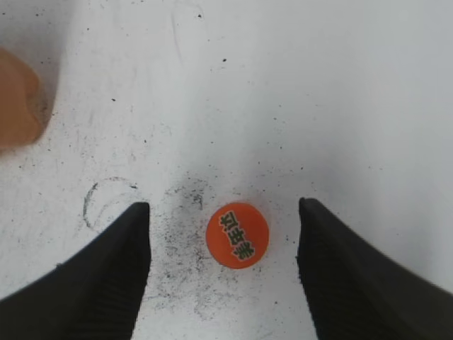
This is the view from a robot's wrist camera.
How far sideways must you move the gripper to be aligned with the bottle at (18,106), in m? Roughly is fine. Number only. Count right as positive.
-0.09
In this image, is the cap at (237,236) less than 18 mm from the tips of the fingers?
No
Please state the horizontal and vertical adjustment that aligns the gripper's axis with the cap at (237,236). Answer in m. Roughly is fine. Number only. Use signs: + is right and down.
0.01, 0.02
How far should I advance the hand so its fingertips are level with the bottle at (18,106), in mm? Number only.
53
